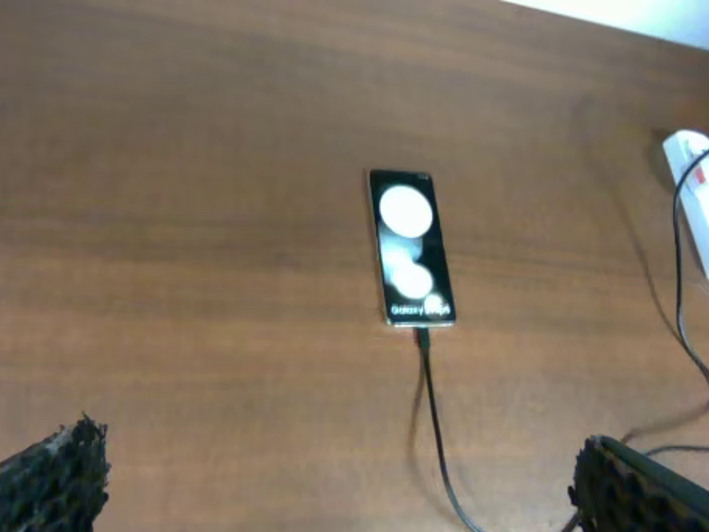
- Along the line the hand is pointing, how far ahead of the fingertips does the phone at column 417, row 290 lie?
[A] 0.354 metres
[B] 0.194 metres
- [A] 0.354 metres
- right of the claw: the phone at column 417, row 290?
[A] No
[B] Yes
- [B] Yes
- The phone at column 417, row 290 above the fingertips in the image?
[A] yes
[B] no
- [A] yes
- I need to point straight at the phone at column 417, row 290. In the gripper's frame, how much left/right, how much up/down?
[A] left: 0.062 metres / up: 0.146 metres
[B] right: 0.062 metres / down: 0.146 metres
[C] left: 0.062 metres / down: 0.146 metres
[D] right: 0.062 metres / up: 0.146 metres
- [B] right: 0.062 metres / down: 0.146 metres
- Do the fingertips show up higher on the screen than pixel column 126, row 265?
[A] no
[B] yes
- [A] no
